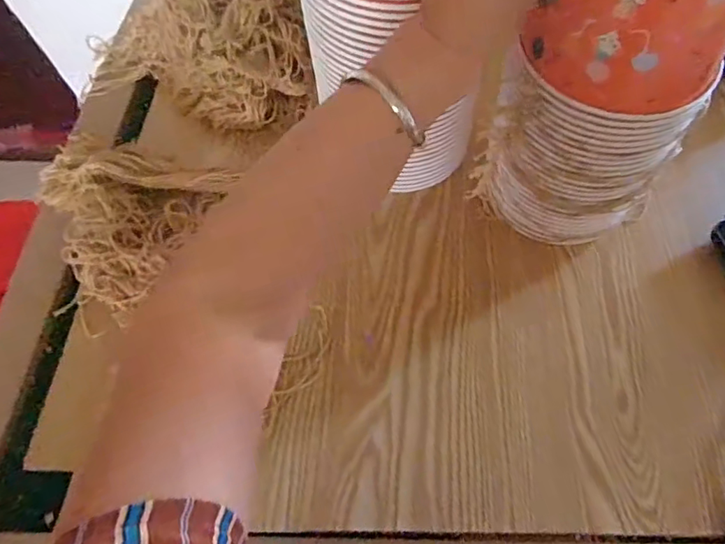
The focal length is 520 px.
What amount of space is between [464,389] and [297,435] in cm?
15.3

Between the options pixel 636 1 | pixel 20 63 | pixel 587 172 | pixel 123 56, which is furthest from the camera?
pixel 20 63

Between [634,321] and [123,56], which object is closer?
[634,321]

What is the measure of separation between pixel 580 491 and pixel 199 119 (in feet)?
1.772

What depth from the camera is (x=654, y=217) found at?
52.9cm

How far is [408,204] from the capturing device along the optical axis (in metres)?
0.561

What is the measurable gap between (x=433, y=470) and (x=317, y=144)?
0.357m

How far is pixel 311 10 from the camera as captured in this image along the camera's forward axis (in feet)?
1.344

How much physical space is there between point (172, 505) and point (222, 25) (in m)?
0.473

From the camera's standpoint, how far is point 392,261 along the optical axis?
53.9cm

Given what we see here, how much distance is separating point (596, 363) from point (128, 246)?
45.8cm

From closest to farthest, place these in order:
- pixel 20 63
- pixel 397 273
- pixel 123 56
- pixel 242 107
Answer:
pixel 397 273 → pixel 242 107 → pixel 123 56 → pixel 20 63

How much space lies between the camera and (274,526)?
442mm

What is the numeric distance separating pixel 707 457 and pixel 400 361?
0.285 m

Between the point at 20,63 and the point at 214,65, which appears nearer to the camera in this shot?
the point at 214,65

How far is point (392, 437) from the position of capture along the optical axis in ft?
1.546

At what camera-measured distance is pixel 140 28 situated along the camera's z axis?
0.631 m

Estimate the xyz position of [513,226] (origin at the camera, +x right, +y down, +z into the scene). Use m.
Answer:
(0.161, -0.048, 0.534)

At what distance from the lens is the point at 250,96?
1.893 feet

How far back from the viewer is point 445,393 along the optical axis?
0.483 meters

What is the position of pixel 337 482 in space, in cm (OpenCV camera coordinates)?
(-1.8, 17.6, 46.1)

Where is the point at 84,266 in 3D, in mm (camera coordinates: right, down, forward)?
(-255, -7, 526)

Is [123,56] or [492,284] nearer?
[492,284]
